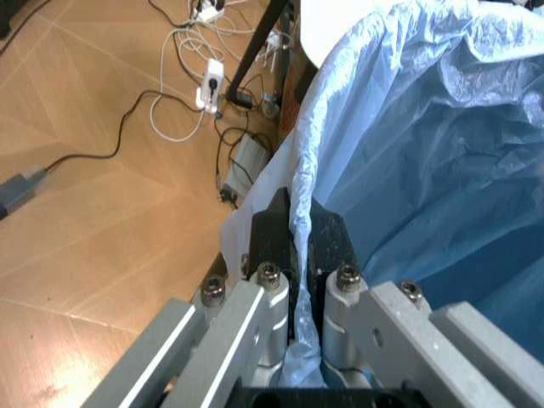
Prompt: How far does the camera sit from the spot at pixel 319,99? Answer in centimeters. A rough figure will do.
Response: 12 centimeters

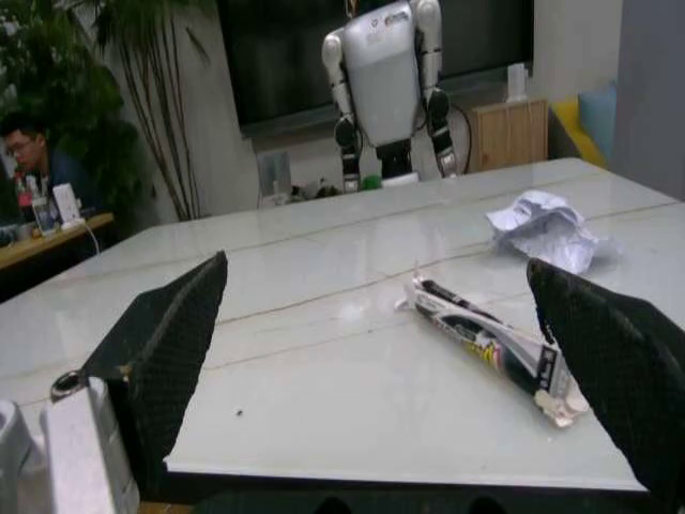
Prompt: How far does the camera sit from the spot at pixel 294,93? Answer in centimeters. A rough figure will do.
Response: 240 centimeters

